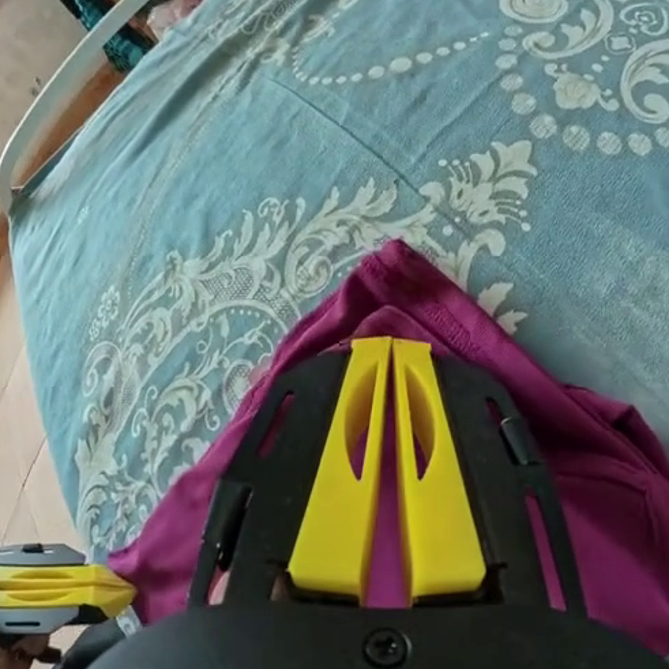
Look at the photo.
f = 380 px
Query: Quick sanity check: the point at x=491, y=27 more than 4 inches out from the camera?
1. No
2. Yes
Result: 2. Yes
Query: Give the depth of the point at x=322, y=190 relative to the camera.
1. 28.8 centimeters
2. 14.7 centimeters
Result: 1. 28.8 centimeters
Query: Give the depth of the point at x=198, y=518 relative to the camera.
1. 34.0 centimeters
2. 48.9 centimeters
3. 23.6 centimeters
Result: 3. 23.6 centimeters
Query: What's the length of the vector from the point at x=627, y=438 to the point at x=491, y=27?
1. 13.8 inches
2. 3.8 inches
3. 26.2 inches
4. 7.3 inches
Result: 1. 13.8 inches
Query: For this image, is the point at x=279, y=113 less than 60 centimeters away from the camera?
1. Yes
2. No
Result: 1. Yes
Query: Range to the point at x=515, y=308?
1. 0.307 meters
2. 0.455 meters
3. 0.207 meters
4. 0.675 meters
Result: 3. 0.207 meters
